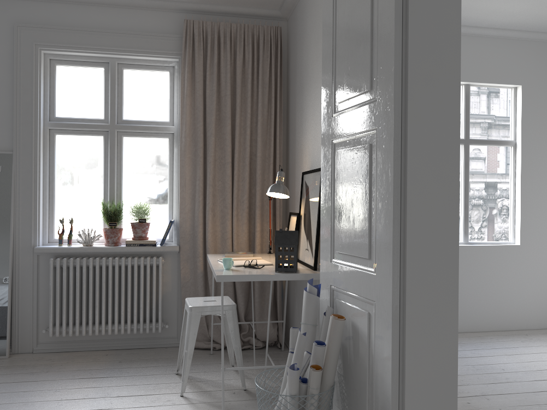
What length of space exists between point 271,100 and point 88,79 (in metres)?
1.50

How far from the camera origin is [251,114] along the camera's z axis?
13.2 ft

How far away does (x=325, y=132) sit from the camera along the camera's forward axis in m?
2.46

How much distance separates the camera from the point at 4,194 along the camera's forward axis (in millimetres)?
3694

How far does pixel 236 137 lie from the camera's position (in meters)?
3.92

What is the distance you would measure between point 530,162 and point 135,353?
391 centimetres

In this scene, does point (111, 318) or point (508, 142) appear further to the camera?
point (508, 142)

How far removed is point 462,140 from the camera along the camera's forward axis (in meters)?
4.51

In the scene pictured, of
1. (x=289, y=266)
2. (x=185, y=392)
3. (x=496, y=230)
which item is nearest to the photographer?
(x=289, y=266)

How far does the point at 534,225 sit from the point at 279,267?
2.96m

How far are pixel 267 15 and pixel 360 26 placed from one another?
2.12 meters

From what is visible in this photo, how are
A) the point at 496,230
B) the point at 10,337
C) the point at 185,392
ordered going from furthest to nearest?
the point at 496,230, the point at 10,337, the point at 185,392

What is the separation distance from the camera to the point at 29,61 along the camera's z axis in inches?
147

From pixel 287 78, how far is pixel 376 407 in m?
2.86

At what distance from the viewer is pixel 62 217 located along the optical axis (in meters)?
3.92

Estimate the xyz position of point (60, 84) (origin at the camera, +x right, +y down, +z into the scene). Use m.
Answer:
(-1.72, -0.97, 3.91)

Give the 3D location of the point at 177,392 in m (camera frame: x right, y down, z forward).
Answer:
(-0.59, 1.16, 2.99)

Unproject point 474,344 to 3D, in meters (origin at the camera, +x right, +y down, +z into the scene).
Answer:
(1.68, 1.17, 4.06)

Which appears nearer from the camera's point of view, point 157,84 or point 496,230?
point 157,84

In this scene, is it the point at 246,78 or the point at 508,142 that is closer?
the point at 246,78

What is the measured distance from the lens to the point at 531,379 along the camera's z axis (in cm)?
326

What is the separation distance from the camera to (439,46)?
1.91 meters

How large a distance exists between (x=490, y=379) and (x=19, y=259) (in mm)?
3526
